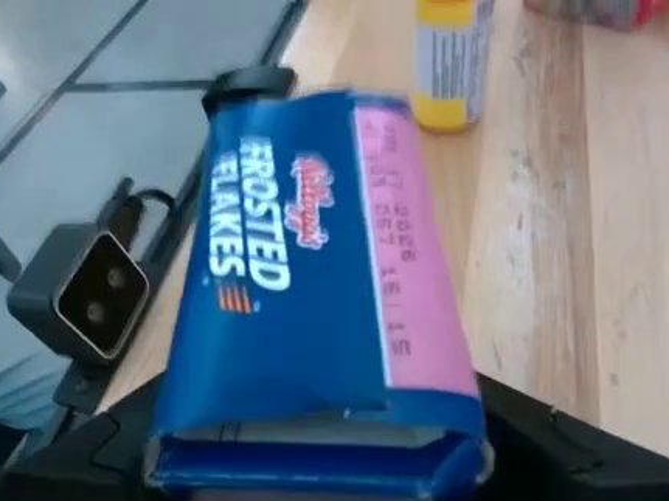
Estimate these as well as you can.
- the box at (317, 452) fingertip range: 2.0 inches
